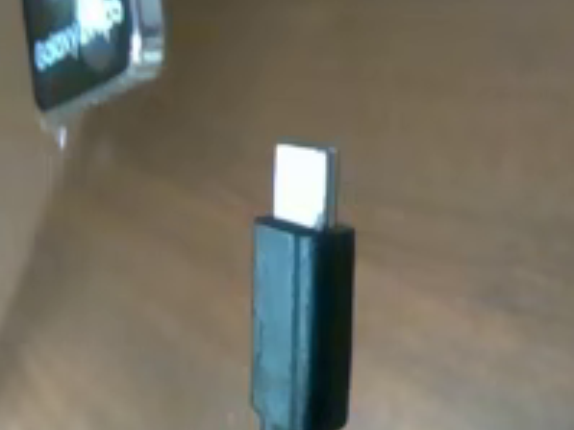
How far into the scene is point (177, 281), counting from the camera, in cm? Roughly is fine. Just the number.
71
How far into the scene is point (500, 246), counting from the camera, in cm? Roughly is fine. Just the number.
45
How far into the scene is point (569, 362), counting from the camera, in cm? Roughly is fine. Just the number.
40
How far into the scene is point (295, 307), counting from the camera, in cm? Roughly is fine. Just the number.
9
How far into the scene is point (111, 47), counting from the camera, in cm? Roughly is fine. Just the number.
20
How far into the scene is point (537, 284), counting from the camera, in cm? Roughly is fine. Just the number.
42
